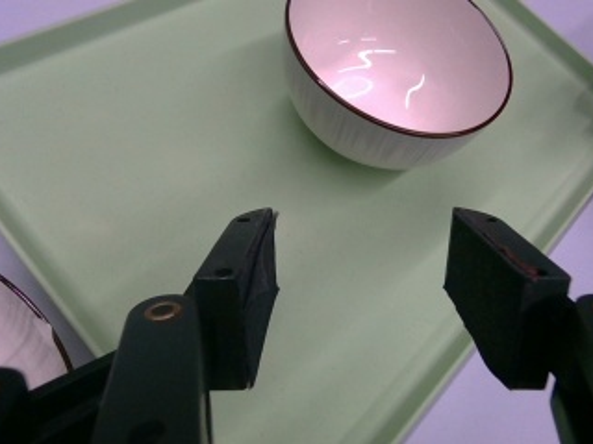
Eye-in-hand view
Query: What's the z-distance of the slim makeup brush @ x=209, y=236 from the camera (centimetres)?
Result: not in the image
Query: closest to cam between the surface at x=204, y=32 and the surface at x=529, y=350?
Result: the surface at x=529, y=350
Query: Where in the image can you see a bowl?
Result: x=399, y=78
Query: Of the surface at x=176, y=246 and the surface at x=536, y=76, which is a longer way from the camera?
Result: the surface at x=536, y=76
